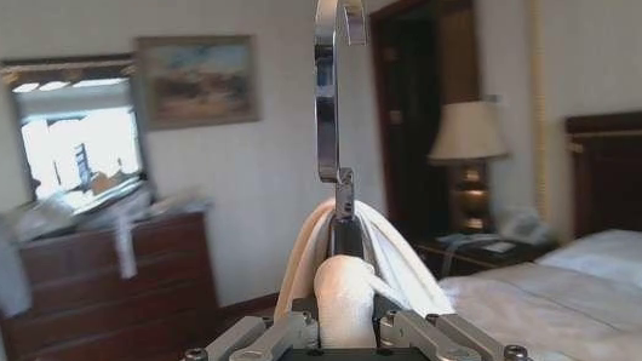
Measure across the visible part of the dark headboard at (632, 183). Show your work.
Physical span ≈ 50.7 cm
Endpoints: (632, 113), (632, 229)
Apparent span = 229 − 113 = 116 px
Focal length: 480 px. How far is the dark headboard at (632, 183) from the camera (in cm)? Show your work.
Depth = focal length × physical span / apparent span = 480 × 50.7 / 116 = 209.8 cm
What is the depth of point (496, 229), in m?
2.65
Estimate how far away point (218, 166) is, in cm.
337.3
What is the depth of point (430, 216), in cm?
377.2
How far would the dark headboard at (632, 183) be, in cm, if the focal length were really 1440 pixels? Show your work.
Depth = focal length × physical span / apparent span = 1440 × 50.7 / 116 = 629.4 cm
